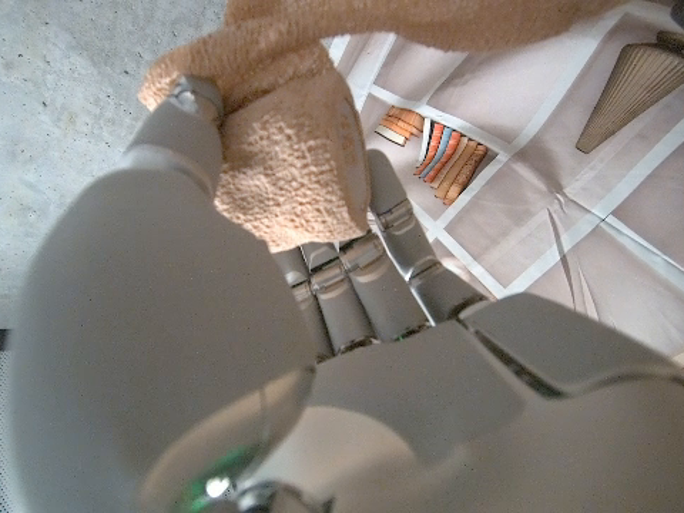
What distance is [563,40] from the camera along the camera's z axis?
1.624ft

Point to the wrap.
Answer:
[291, 158]

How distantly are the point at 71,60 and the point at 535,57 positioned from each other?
890 millimetres

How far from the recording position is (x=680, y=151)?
16.28 inches

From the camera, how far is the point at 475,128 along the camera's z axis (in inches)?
23.30

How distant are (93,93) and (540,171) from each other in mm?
930

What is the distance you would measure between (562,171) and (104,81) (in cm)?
93.2

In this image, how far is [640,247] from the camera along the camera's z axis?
0.433 metres

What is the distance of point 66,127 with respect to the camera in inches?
28.18

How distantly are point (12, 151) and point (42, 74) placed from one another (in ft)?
0.662

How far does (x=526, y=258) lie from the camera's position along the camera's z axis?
51.1 cm

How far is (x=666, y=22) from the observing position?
1.406 ft

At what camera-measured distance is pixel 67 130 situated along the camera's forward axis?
0.721 metres

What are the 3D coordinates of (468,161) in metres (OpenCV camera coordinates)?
(0.216, -0.151, 0.581)

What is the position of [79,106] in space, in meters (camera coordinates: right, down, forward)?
(-0.624, -0.327, 0.701)

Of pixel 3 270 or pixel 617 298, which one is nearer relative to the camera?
pixel 617 298

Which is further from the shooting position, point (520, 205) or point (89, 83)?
point (89, 83)

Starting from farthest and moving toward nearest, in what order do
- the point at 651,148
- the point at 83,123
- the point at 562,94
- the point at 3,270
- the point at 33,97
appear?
1. the point at 3,270
2. the point at 83,123
3. the point at 33,97
4. the point at 562,94
5. the point at 651,148
